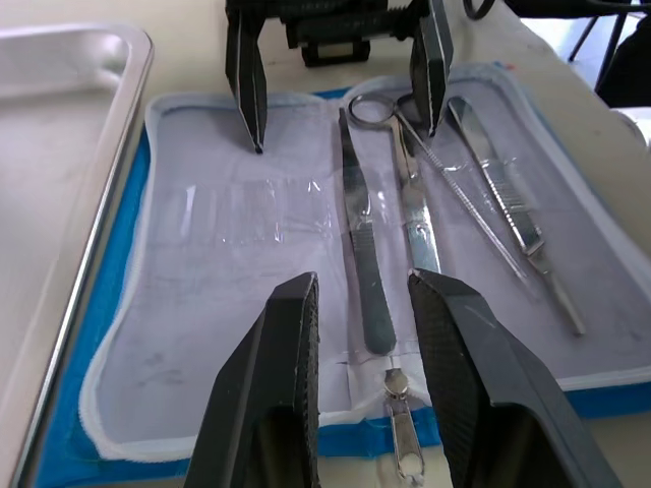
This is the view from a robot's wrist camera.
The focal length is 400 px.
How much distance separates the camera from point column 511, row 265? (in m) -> 0.136m
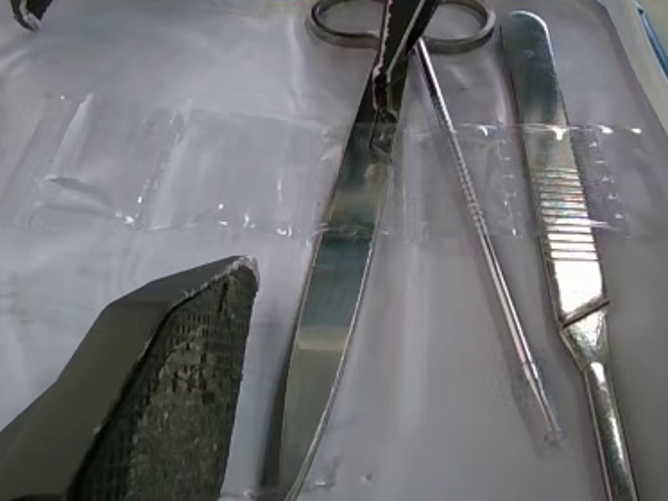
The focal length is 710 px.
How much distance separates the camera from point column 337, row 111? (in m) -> 0.144m
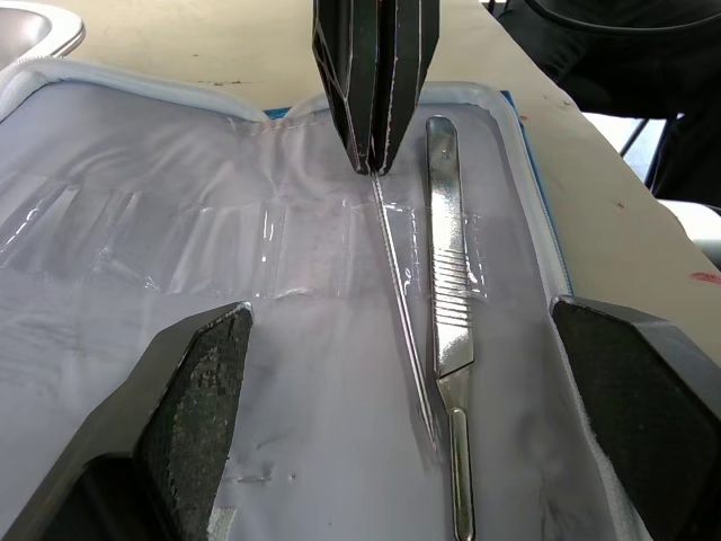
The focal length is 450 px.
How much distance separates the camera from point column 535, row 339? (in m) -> 0.101m
